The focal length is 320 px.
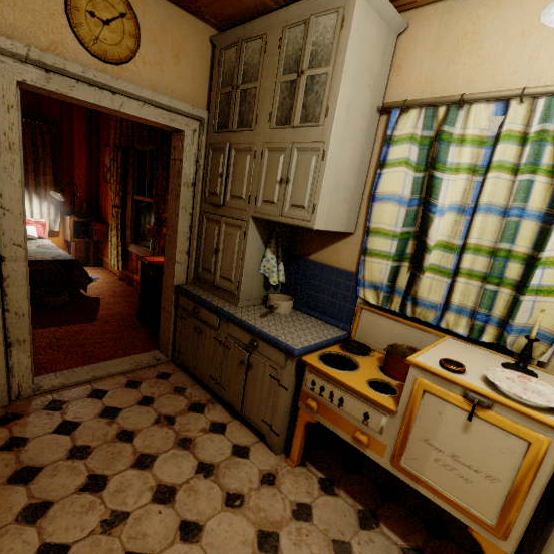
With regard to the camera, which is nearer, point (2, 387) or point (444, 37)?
point (444, 37)

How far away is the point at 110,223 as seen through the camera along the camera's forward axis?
5314 millimetres

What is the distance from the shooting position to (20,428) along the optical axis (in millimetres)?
2027

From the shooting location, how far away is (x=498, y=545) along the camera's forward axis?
131 cm

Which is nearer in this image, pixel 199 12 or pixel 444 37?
pixel 444 37

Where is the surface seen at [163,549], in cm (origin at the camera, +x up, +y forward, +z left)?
(-131, 146, 55)

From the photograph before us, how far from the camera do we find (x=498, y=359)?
1.71m

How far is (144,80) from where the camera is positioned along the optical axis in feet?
7.82

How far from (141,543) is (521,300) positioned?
2.23 meters

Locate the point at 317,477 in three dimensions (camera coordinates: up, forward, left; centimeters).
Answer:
(-131, 204, -26)

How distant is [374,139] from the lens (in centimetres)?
228

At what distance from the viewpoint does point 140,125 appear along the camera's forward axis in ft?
13.9

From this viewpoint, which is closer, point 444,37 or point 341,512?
point 341,512

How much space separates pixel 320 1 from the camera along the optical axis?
1.94m

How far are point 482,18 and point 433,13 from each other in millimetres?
297

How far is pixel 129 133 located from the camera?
449 centimetres

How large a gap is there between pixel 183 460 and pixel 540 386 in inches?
77.7

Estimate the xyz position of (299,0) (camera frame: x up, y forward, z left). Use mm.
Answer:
(1766, 2161, -140)

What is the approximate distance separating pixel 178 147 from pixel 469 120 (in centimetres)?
213

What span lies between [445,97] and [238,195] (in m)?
1.44

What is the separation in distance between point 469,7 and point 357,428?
2400 millimetres

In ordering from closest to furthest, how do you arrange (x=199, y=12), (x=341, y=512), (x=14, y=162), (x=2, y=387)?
(x=341, y=512) < (x=14, y=162) < (x=2, y=387) < (x=199, y=12)

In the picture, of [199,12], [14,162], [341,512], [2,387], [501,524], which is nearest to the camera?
[501,524]
